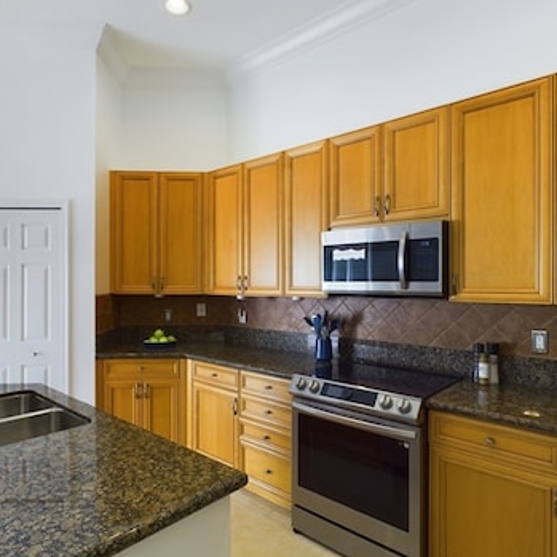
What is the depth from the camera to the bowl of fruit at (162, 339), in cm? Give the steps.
Edge pixels: (143, 341), (177, 339)
Physical size across the view ≈ 28.4 cm
Apparent size = sqrt((177 - 143)^2 + (341 - 339)^2) = 34 px
Focal length ≈ 450 px
Depth = focal length * physical size / apparent size = 450 * 28.4 / 34 = 375.9 cm
